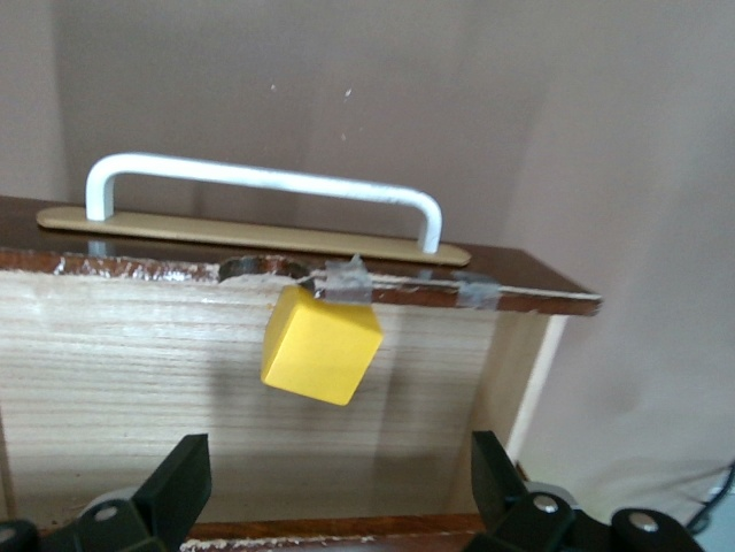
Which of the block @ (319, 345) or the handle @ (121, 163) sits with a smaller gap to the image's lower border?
The block
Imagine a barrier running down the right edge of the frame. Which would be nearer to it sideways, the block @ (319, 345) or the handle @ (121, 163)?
The block
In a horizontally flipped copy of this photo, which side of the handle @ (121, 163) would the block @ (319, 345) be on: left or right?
Left
